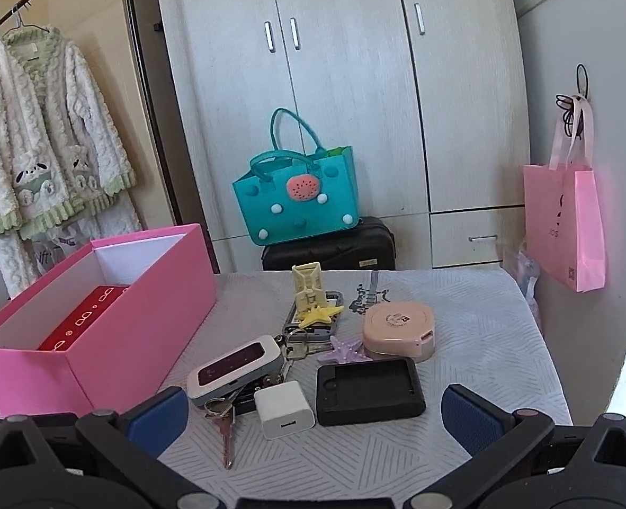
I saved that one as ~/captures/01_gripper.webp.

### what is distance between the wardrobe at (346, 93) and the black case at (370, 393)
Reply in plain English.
Best guess: 96.5cm.

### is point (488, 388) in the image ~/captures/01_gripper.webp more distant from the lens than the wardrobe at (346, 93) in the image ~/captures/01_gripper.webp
no

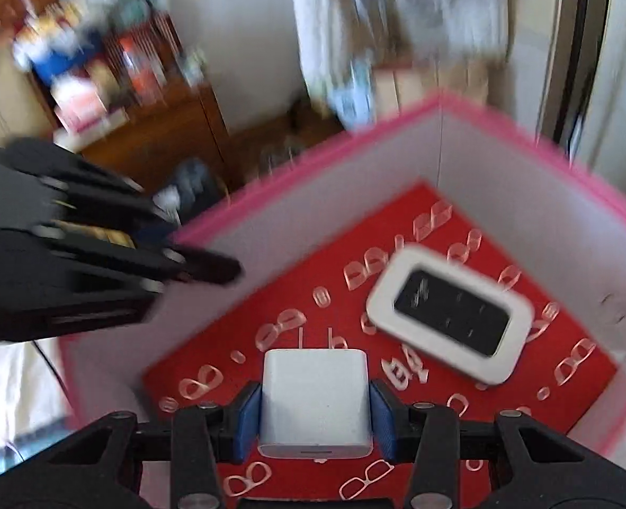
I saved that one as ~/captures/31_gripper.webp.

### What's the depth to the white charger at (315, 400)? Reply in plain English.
Estimated at 12.2cm.

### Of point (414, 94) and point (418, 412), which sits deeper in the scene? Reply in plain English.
Point (414, 94) sits farther back.

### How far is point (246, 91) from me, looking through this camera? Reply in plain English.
Looks like 138.5cm.

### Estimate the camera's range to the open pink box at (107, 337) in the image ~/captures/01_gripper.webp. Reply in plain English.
The depth is 30.4cm.

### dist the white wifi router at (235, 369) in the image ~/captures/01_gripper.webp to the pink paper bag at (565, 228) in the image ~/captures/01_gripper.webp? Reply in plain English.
Approximately 77.3cm.

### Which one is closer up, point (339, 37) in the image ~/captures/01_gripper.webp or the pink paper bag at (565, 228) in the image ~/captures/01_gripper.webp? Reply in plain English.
The pink paper bag at (565, 228) in the image ~/captures/01_gripper.webp is nearer the lens.

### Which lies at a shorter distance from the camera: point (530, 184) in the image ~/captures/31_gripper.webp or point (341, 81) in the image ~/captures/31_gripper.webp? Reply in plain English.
Point (530, 184) in the image ~/captures/31_gripper.webp, I think.

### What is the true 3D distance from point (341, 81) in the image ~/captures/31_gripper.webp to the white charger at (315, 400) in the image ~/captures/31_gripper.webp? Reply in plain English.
approx 89.8cm

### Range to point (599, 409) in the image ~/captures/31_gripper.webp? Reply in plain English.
Point (599, 409) in the image ~/captures/31_gripper.webp sits about 15.9cm away.

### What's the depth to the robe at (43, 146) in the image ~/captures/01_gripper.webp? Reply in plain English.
93.5cm, roughly.

